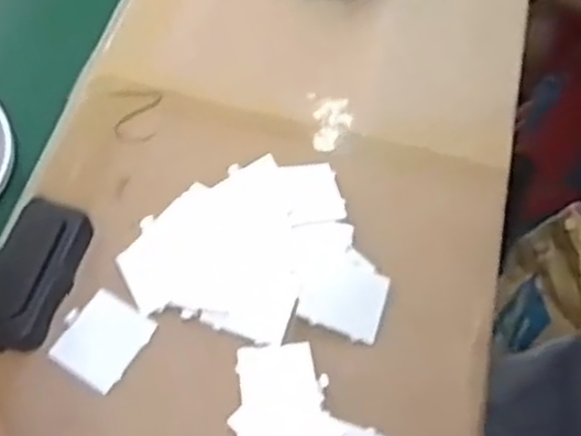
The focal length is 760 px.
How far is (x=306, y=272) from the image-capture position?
1.671 ft

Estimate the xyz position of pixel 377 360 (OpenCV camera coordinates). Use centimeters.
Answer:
(5.7, 9.3, 49.7)

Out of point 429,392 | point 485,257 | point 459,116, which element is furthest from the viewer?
point 459,116

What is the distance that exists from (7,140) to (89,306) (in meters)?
0.153

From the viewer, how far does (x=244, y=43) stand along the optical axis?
0.679 m

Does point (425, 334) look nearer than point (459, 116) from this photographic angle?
Yes

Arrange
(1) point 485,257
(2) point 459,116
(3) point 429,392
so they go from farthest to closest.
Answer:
(2) point 459,116 → (1) point 485,257 → (3) point 429,392

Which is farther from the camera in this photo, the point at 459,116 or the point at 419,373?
the point at 459,116

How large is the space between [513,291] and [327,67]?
0.379m

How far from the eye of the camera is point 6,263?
0.480 m

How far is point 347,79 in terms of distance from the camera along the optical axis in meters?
0.668

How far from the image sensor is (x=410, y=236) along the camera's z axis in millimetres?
537

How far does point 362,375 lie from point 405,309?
0.183ft

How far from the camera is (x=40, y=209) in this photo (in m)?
0.508

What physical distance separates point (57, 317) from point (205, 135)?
0.582 feet

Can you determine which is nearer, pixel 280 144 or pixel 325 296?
pixel 325 296

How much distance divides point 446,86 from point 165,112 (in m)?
0.241

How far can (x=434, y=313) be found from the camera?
1.691ft

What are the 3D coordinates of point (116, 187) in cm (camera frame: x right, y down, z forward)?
(-12.7, -2.2, 54.7)

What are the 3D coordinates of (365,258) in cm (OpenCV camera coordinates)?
(5.1, 2.8, 52.6)

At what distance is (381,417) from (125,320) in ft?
0.572

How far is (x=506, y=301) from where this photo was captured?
2.941 feet

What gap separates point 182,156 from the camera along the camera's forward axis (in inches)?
22.15
